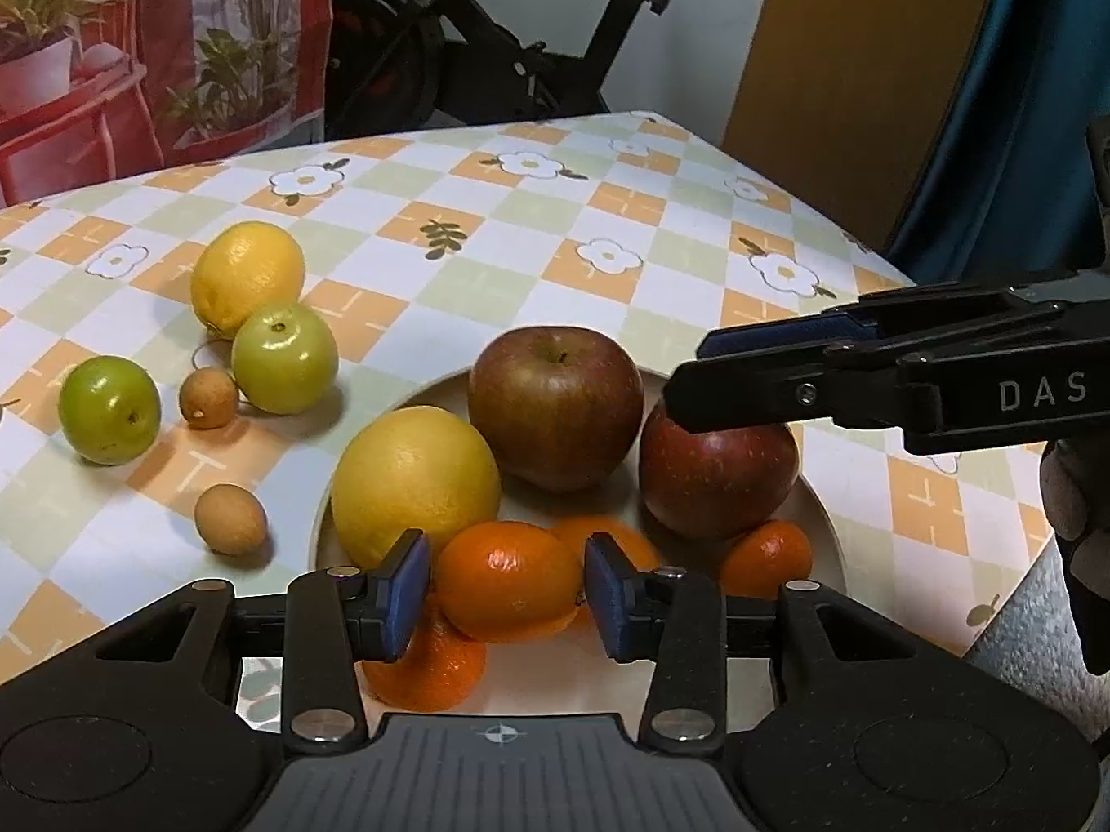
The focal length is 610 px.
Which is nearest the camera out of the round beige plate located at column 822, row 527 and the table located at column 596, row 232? round beige plate
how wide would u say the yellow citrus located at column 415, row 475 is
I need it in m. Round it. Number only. 0.06
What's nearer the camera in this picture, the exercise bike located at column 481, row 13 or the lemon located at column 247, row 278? lemon
